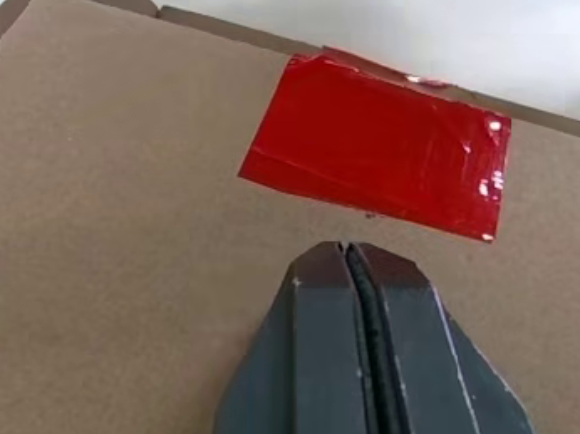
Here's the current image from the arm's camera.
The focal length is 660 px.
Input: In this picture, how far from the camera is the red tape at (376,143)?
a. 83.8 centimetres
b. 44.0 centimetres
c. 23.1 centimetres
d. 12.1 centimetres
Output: d.
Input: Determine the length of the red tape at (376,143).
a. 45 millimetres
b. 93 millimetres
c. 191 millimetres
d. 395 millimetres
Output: a.
